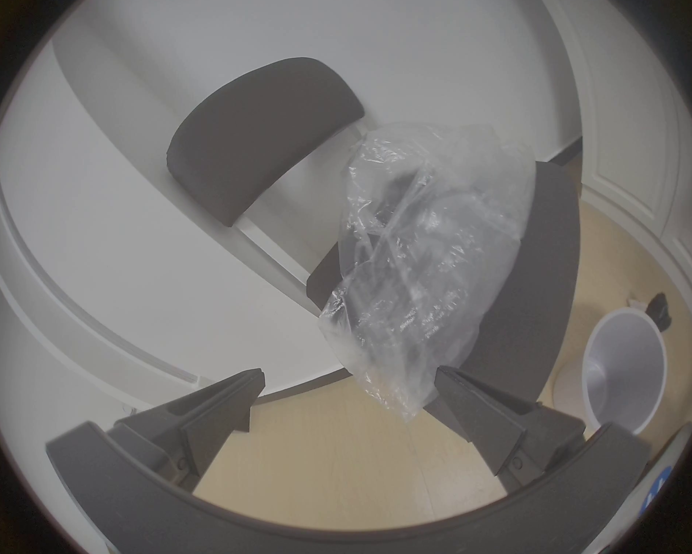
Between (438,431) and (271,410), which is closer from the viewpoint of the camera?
(438,431)

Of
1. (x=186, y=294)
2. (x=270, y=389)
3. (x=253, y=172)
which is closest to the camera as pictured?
(x=253, y=172)

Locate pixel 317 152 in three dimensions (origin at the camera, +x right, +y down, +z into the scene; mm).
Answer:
(-74, -327, 438)

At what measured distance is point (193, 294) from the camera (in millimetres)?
324

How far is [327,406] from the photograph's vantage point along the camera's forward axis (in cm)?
62.5

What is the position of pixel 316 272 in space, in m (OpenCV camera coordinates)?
(-0.058, -0.009, 0.366)

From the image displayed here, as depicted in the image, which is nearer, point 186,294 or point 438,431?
point 186,294

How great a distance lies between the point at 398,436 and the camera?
439mm

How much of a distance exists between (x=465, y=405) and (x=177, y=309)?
52.2 cm

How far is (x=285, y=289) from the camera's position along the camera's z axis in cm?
36.6

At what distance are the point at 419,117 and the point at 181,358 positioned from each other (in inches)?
41.15

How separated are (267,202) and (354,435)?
2.531 feet

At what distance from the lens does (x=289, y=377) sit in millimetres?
612

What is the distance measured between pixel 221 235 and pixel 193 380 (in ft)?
2.186

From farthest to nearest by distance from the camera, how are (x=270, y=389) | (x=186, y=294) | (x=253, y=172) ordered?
(x=270, y=389) > (x=186, y=294) > (x=253, y=172)

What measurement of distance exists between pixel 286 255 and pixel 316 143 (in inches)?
8.90

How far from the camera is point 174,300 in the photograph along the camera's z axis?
32.5 cm

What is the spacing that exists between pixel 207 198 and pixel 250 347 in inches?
15.32

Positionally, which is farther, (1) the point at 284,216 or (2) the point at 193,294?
(1) the point at 284,216

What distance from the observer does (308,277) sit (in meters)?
0.377

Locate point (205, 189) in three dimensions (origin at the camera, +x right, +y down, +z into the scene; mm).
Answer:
(-216, -134, 233)

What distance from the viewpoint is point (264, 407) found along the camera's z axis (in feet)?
2.535

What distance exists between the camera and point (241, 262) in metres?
0.298
